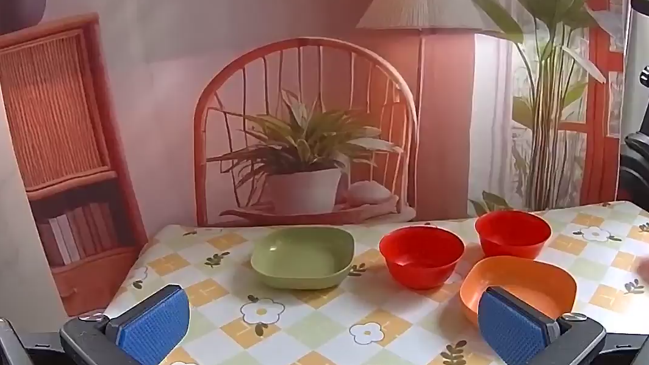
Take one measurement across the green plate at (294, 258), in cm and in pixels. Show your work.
Physical span ~ 15.3 cm
Opposite edges: (251, 258), (352, 258)
Apparent span = 352 - 251 = 101 px
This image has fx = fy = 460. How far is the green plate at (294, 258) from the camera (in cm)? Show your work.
Depth = focal length * physical span / apparent span = 460 * 15.3 / 101 = 69.7 cm
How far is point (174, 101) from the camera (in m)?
0.762
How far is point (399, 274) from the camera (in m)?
0.608
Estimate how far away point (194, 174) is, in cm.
83.6
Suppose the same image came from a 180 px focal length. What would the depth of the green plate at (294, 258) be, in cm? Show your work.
Depth = focal length * physical span / apparent span = 180 * 15.3 / 101 = 27.3 cm
